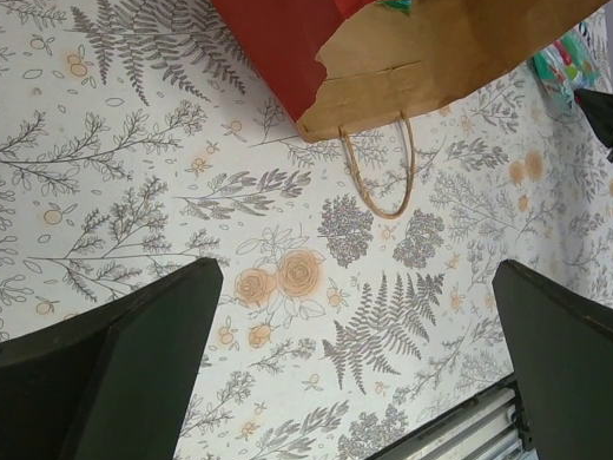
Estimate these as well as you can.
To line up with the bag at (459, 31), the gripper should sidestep right.
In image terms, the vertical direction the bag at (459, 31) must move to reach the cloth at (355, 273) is down.
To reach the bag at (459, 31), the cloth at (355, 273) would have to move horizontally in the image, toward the right.
